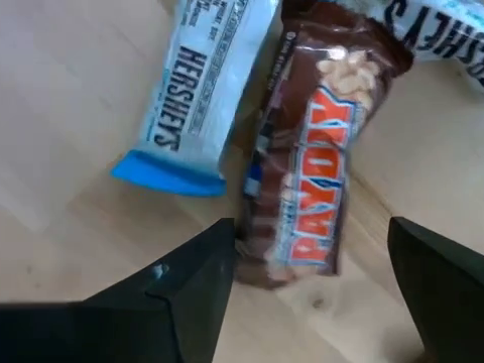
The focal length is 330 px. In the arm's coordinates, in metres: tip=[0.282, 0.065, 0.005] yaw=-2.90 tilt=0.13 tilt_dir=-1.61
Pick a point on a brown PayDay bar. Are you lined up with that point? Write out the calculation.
Brown PayDay bar: pixel (307, 182)
Going straight down, the gripper lands at: (322, 235)
Error right in the picture: about -0.006 m
Error up in the picture: about 0.020 m
Picture right, in the arm's axes = (cos(yaw), sin(yaw)) = (cos(-2.90), sin(-2.90)) = (-0.971, -0.239)
Picture up, in the arm's axes = (-sin(yaw), cos(yaw)) = (0.239, -0.971)
Move = error right * picture right + error up * picture up = -0.006 * (-0.971, -0.239) + 0.020 * (0.239, -0.971) = (0.011, -0.018) m
New position = tip + move = (0.282, 0.065) + (0.011, -0.018) = (0.293, 0.047) m
Distance to move = sqrt(0.011^2 + (-0.018)^2) = 0.021 m
Lined up (within 0.02 m)? 0.021 >= 0.02, so no
